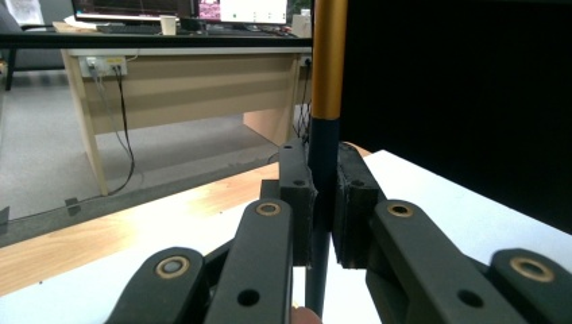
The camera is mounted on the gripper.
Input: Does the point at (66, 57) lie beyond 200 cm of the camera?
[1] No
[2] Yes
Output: 1
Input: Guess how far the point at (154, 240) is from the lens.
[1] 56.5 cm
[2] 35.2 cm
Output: 2
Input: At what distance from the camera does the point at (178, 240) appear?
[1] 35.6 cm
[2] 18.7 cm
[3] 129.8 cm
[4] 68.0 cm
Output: 1
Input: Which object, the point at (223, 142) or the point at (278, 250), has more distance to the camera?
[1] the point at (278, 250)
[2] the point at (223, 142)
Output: 2
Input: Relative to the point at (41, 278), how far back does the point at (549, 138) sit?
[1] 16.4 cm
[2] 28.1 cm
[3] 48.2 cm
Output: 3
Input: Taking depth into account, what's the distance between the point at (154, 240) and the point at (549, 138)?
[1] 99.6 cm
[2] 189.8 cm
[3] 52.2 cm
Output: 1
